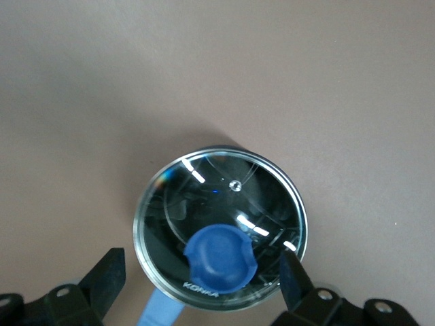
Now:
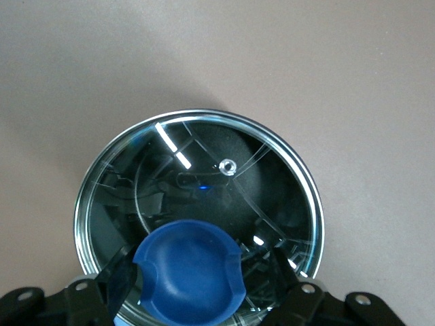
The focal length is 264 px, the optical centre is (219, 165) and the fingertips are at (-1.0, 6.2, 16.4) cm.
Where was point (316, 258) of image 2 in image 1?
[304, 239]
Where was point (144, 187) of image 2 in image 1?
[172, 198]
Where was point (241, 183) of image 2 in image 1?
[245, 190]
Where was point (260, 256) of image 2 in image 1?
[266, 244]
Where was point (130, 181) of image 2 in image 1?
[159, 197]
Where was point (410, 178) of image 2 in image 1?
[374, 172]
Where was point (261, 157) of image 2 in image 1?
[258, 170]
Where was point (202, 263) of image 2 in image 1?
[227, 251]
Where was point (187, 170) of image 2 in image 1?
[203, 183]
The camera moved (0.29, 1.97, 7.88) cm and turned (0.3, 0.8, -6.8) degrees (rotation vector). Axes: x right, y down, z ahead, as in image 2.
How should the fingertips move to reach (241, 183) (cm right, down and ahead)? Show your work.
Same point in image 1: (245, 190)
Lens distortion: small, but the parallax is too slight for a reliable depth
Estimated depth ≈ 24.0 cm
Right of the camera = (x - centre x) × depth / focal length = (241 - 219) × 24.0 / 264 = 2.0 cm
Down from the camera = (y - centre y) × depth / focal length = (183 - 165) × 24.0 / 264 = 1.6 cm
From the fingertips = (right, down, depth) - fingertips = (2.0, 1.6, 24.0) - (-1.0, 6.2, 16.4) = (3.0, -4.6, 7.6) cm
Would the fingertips close on that exact spot? no
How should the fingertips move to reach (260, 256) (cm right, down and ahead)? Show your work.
Same point in image 1: (266, 244)
Lens distortion: small
Corrected for the turn = (266, 244) rotated by (-0.3, -0.8, 6.8) degrees = (253, 250)
Parallax in x = 253 - 260 = -7 px, too small to triangulate
Estimated depth ≈ 24.6 cm
Right of the camera = (x - centre x) × depth / focal length = (260 - 219) × 24.6 / 264 = 3.8 cm
Down from the camera = (y - centre y) × depth / focal length = (256 - 165) × 24.6 / 264 = 8.5 cm
From the fingertips = (right, down, depth) - fingertips = (3.8, 8.5, 24.6) - (-1.0, 6.2, 16.4) = (4.8, 2.3, 8.2) cm
Would the fingertips close on that exact spot? no
